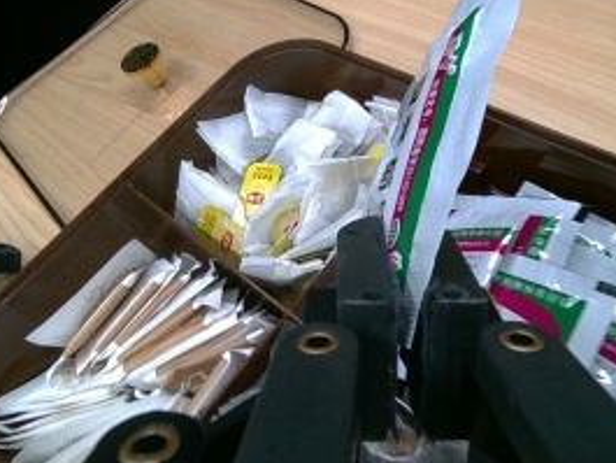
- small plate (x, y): Not found
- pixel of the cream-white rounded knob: Cream-white rounded knob not visible
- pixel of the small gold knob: column 140, row 57
